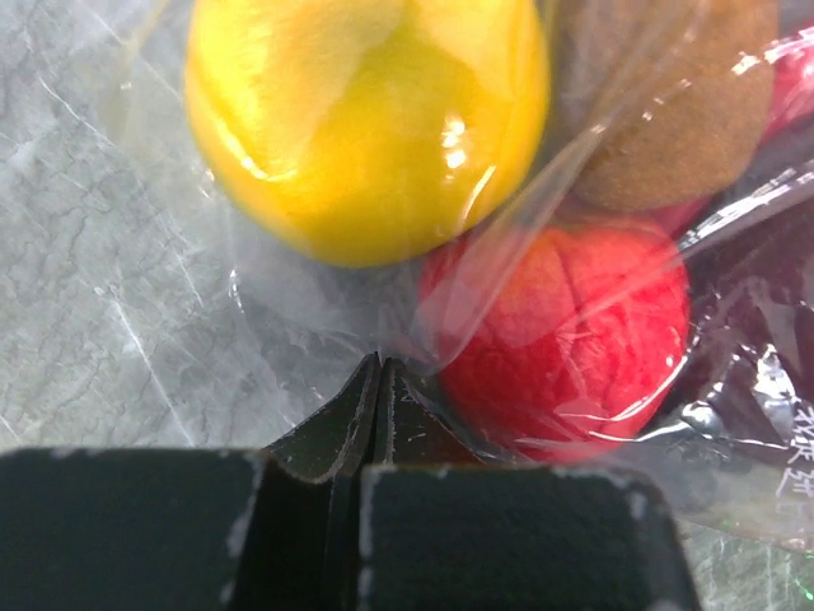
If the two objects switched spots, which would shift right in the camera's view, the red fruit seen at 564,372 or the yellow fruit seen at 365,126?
the yellow fruit
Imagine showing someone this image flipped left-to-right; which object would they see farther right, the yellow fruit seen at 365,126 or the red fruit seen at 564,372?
the yellow fruit
